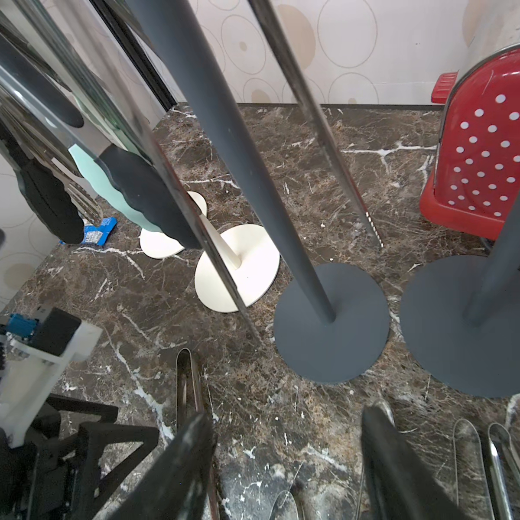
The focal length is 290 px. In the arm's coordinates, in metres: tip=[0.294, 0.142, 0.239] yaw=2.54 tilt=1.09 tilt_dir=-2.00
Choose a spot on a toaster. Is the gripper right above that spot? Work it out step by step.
Toaster: at (502, 134)
Going straight down, the gripper lands at: (363, 455)
Gap right in the picture ≈ 0.155 m
Gap up in the picture ≈ 0.201 m
Picture right, in the arm's axes = (cos(yaw), sin(yaw)) = (cos(2.54), sin(2.54)) = (-0.824, 0.566)
Picture up, in the arm's axes = (-sin(yaw), cos(yaw)) = (-0.566, -0.824)
Move = gap right × picture right + gap up × picture up = 0.155 × (-0.824, 0.566) + 0.201 × (-0.566, -0.824) = (-0.241, -0.078) m
Goal = tip + move = (0.294, 0.142) + (-0.241, -0.078) = (0.053, 0.064) m
Length of the move = √((-0.241)² + (-0.078)²) = 0.253 m
Lined up (within 0.02 m)? 0.253 ≥ 0.02, so no
